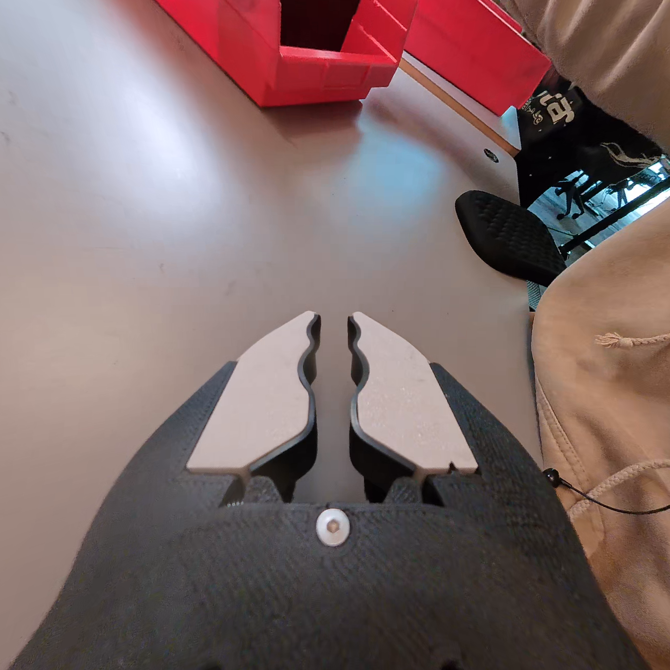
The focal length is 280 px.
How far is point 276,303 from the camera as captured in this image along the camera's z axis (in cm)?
18.9

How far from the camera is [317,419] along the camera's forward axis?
0.165 metres

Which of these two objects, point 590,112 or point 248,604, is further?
point 590,112

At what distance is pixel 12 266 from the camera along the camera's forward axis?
0.447 ft

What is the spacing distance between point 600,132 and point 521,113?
0.210 metres

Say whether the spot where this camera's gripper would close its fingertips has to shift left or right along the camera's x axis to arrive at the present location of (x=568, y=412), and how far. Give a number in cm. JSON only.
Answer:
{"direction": "right", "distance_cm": 19.3}

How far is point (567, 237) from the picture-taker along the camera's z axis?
8.661ft

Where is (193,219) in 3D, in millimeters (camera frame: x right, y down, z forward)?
(-96, -78, 190)

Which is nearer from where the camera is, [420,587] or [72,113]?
[420,587]

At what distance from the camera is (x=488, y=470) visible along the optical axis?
0.063 metres

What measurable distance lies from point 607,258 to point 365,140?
0.284m

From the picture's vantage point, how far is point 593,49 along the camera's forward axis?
0.254m

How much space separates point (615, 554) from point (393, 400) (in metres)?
0.241

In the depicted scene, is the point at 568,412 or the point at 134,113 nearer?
the point at 134,113

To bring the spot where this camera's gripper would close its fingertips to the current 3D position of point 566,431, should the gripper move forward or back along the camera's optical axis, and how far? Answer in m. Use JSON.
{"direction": "forward", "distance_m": 0.083}

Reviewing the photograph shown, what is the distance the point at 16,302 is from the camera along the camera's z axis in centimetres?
13.1

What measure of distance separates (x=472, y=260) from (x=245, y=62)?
29.5cm

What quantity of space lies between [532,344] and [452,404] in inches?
10.37

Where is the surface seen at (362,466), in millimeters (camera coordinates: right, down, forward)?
(7, 35, 75)

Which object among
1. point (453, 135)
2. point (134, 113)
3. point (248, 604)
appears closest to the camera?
point (248, 604)

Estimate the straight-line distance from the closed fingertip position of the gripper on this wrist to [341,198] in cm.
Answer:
17.5

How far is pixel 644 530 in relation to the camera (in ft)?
0.604

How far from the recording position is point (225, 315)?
17.0 centimetres

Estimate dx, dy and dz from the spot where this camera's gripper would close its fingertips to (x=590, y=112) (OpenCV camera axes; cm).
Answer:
(68.1, -58.3, 60.3)

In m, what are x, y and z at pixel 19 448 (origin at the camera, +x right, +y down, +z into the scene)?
(-0.124, 0.045, 0.111)

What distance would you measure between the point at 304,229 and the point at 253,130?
119mm

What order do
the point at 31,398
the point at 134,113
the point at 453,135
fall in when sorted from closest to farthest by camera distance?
the point at 31,398, the point at 134,113, the point at 453,135
